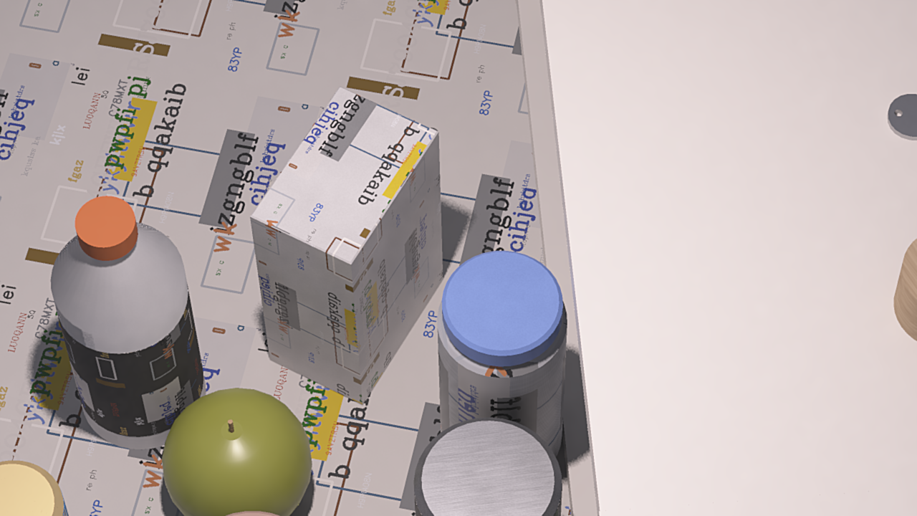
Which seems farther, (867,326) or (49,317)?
(49,317)

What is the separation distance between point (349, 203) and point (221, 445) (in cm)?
14.3

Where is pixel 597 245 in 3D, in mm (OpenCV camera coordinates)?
(68, -6, 1378)

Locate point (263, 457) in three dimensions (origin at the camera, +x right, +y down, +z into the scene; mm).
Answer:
(-100, 103, 1457)

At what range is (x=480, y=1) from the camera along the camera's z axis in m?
1.686

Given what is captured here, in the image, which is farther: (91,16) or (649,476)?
(91,16)

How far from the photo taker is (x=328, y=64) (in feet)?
5.459

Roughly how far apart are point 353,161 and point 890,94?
27.5 centimetres

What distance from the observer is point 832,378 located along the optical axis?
133.9cm

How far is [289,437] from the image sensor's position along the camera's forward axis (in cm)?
146.9

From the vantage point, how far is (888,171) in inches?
55.04

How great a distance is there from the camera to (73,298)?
142.5 centimetres

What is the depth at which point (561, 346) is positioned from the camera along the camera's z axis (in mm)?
1418

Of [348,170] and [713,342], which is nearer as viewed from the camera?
[713,342]

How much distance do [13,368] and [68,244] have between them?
14.4 cm

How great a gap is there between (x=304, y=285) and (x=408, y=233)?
0.211 feet

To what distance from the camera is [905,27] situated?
1442 mm

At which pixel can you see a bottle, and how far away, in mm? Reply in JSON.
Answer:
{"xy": [127, 325], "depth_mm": 1424}
